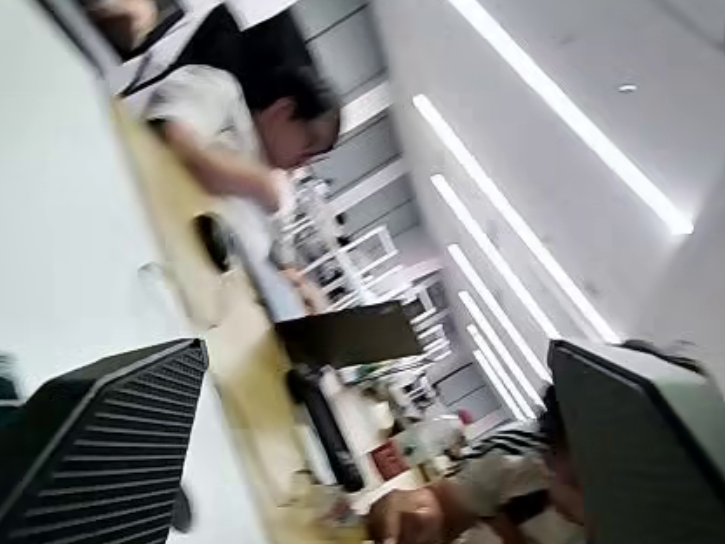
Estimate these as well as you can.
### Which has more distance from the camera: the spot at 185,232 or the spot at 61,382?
The spot at 185,232

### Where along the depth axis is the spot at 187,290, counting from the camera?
62.1 centimetres

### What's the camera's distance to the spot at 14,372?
28.9 centimetres

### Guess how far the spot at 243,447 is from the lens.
49.8 centimetres

